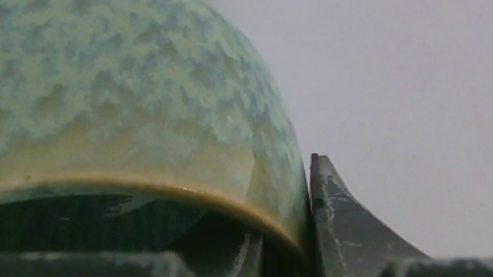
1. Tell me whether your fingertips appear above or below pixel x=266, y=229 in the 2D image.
above
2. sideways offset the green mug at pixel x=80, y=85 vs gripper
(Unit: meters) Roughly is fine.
left by 0.03 m
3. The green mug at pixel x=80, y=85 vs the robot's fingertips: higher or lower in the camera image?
higher
